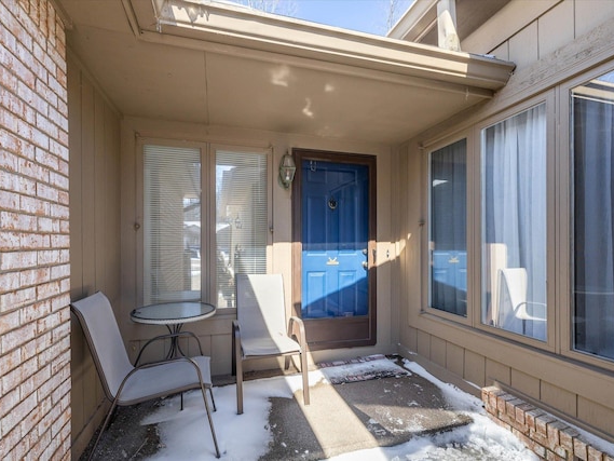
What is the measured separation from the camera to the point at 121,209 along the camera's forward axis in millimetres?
2789

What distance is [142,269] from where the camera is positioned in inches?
113

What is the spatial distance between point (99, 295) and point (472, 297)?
291 centimetres

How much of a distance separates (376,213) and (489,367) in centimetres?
181

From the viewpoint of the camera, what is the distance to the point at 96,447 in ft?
5.97

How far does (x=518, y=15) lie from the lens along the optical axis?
7.96 feet

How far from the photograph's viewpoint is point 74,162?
6.04ft

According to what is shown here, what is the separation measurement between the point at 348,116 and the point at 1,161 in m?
2.46

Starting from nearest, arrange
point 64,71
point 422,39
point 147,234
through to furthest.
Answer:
point 64,71 → point 147,234 → point 422,39

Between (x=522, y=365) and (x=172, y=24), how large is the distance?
10.3 feet

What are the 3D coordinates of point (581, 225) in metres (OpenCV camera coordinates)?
(1.73, -0.03, 2.02)

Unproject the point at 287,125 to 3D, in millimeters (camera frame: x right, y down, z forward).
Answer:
(-198, -1047, 3111)

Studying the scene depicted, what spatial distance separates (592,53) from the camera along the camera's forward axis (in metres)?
1.92

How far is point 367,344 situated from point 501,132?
2.48 metres

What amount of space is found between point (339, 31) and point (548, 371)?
2.59 metres

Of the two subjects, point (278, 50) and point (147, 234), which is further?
point (147, 234)

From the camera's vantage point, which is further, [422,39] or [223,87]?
[422,39]

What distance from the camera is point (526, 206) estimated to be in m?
2.35

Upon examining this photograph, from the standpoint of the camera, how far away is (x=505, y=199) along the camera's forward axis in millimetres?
2504

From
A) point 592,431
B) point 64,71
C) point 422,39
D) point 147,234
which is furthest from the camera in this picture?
point 422,39

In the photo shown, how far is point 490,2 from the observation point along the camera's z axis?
8.61 feet

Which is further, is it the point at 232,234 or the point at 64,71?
the point at 232,234

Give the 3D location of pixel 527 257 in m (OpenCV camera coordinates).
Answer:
(1.62, 0.20, 2.35)
